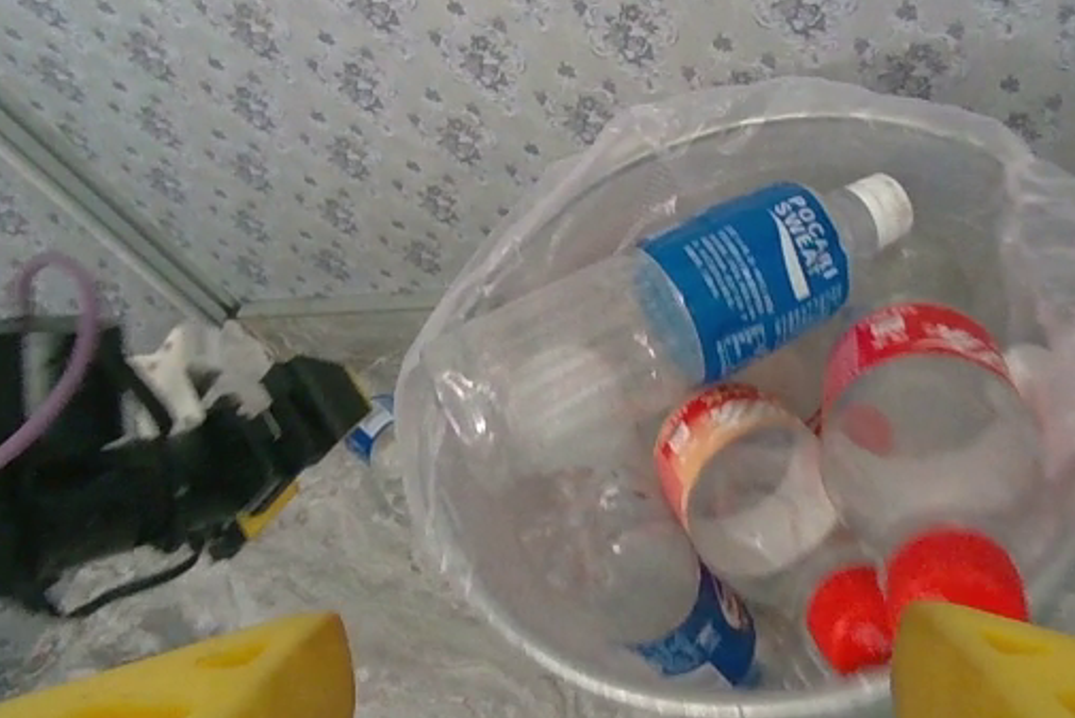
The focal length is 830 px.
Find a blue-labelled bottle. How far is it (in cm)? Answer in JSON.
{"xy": [560, 380], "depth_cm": 31.4}
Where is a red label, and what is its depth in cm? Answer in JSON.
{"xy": [901, 331], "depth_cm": 26.7}
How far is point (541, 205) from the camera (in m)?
0.370
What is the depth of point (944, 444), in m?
0.230
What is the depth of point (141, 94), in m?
0.717
